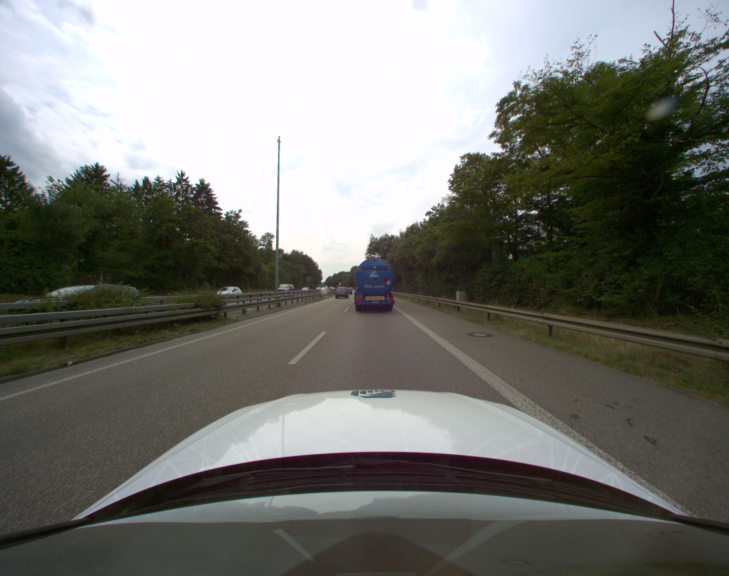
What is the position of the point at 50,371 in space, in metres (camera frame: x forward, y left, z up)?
(5.28, 6.18, -1.63)

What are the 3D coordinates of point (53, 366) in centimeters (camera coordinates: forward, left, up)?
(537, 624, -157)

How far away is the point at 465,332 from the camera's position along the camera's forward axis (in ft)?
29.9

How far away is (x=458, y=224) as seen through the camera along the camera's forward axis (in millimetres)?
18127

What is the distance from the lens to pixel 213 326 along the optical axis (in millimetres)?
11020

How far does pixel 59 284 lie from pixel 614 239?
115 feet

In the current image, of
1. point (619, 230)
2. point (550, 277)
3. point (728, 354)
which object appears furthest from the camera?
point (550, 277)

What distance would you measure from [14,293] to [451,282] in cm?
3305

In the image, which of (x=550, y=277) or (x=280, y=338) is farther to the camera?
(x=550, y=277)

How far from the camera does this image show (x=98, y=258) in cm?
3224

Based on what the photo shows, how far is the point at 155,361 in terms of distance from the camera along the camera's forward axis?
5867 millimetres

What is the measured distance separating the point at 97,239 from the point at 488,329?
41647mm

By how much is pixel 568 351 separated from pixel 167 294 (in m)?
13.3

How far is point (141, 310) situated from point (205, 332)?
2.17 meters

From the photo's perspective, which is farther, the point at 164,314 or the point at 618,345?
the point at 164,314

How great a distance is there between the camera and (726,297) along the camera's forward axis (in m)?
6.55

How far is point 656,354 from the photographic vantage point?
17.5 ft

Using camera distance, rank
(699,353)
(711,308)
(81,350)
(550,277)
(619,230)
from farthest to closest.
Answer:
(550,277)
(619,230)
(711,308)
(81,350)
(699,353)

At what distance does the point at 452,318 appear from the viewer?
13.4 meters

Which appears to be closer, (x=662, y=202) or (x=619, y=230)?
(x=662, y=202)

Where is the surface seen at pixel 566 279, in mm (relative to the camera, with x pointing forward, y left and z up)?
(14343, -10338, 333)

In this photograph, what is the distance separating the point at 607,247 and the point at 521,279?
206 inches

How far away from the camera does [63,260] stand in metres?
21.4
